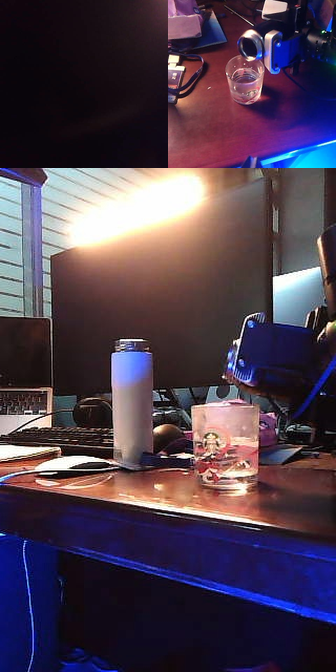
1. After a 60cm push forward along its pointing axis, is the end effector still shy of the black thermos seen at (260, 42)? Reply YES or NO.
NO.
